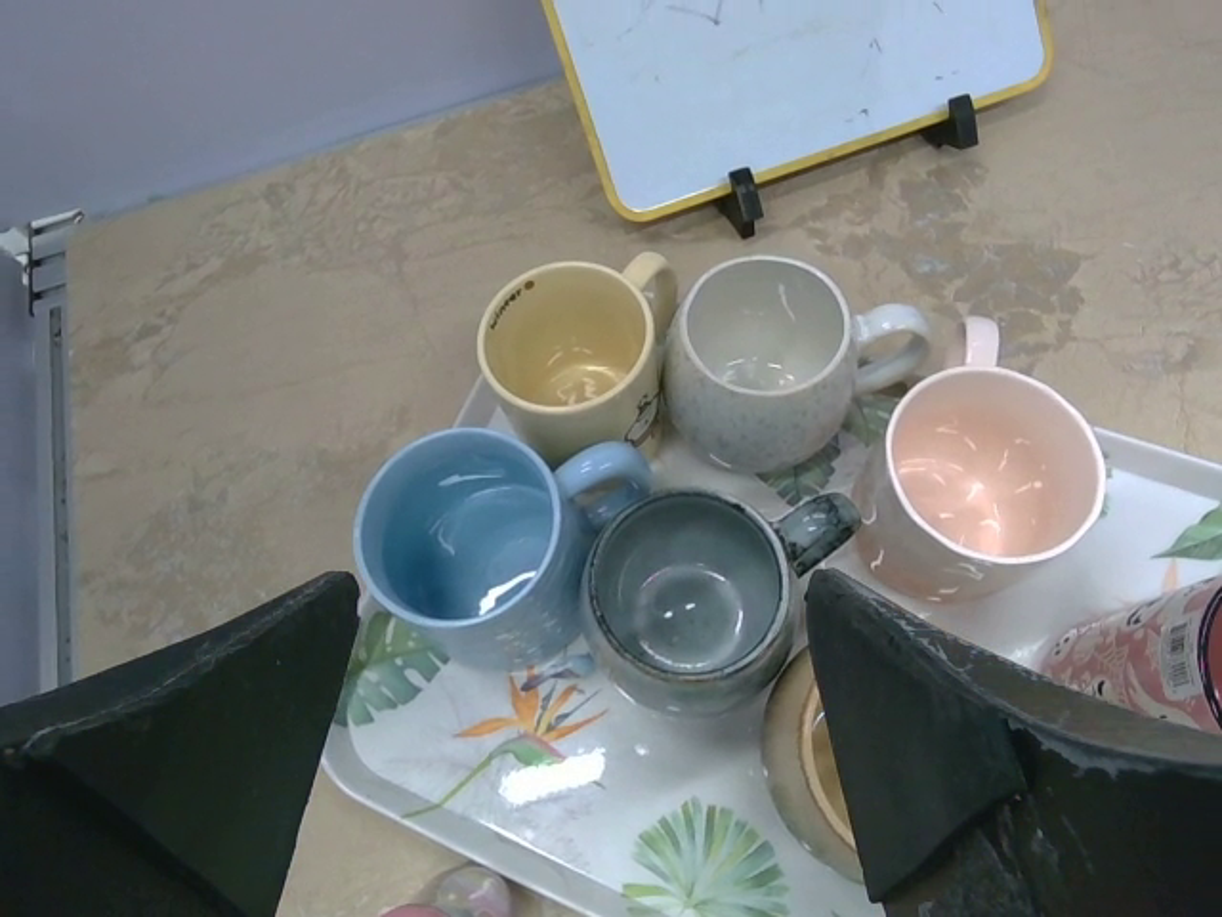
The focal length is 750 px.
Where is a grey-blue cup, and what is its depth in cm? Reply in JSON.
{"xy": [690, 581], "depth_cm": 36.6}
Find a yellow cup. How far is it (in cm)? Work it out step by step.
Position in the image: (569, 333)
Endpoints: (571, 262), (590, 443)
Apparent span = sqrt((590 - 571)^2 + (443 - 262)^2) = 182 px
Actual span: about 8.6 cm
Depth = focal length * actual span / apparent span = 750 * 8.6 / 182 = 35.4 cm
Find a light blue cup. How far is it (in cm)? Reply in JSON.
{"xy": [472, 539], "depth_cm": 38.8}
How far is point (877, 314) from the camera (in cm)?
34.5
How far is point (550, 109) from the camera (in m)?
0.525
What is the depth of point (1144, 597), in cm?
36.2
